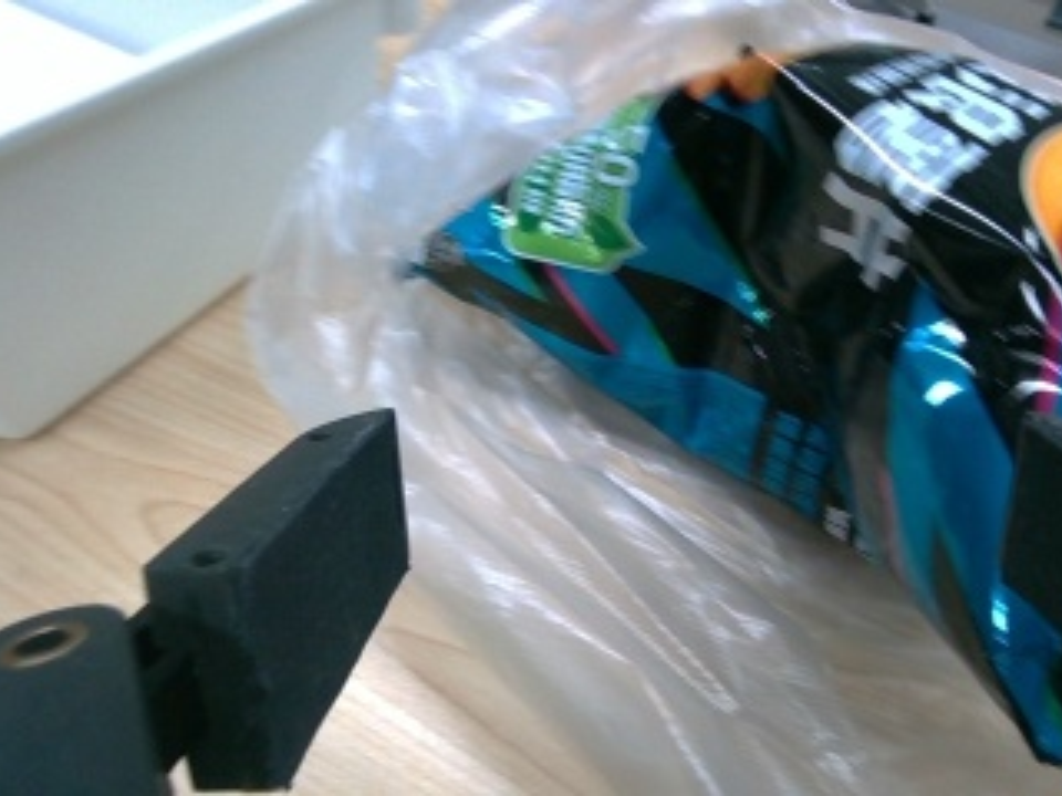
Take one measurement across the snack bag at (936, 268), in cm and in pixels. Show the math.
Actual span ≈ 11.2 cm
Opposite edges: (766, 490), (1061, 106)
Span in the image = √((1061 - 766)² + (490 - 106)²) = 484 px
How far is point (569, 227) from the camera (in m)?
0.182
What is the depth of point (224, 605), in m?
0.060
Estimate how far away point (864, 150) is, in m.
0.142
